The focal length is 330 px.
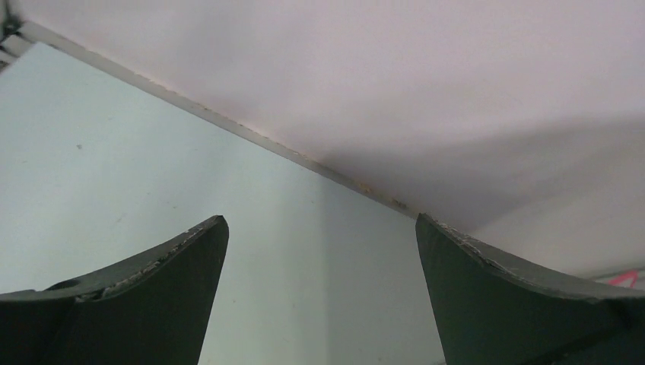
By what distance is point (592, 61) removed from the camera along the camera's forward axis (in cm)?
36.7

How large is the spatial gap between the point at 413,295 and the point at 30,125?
0.552 meters

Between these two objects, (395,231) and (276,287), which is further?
(395,231)

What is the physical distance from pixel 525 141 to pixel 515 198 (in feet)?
0.487

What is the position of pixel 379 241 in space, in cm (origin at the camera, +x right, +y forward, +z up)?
(9.0, 54.7, -9.8)

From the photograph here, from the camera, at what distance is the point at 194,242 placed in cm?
11.1

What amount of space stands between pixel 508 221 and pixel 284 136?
0.465 m

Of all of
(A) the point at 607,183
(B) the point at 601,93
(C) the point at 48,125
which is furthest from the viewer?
(A) the point at 607,183

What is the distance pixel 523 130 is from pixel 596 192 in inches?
8.49

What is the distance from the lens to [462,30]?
356 mm

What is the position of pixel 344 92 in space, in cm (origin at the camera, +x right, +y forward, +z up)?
(2.7, 43.9, 12.1)

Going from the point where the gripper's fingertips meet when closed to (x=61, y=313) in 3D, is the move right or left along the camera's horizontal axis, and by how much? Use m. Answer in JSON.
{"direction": "left", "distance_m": 0.044}

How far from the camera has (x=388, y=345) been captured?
0.461m

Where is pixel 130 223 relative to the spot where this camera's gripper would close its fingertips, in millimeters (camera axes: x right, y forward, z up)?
(-210, 204, -25)

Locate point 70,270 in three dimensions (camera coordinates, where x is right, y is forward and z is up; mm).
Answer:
(-241, 306, -83)

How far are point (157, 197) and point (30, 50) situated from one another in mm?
228

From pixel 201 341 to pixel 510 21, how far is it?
400mm

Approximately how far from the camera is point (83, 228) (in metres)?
0.327

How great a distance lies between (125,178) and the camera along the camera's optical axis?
37.2 cm

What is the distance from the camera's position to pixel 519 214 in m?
0.616

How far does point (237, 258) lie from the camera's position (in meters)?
0.401

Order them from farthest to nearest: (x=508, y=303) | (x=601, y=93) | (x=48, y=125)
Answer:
(x=601, y=93)
(x=48, y=125)
(x=508, y=303)

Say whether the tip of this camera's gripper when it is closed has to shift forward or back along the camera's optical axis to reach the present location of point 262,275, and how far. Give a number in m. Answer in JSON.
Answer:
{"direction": "forward", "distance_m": 0.259}

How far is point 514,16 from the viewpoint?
33.8cm

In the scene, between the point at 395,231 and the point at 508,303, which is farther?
the point at 395,231

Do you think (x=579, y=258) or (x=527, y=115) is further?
(x=579, y=258)

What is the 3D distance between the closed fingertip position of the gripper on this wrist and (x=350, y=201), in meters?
0.406
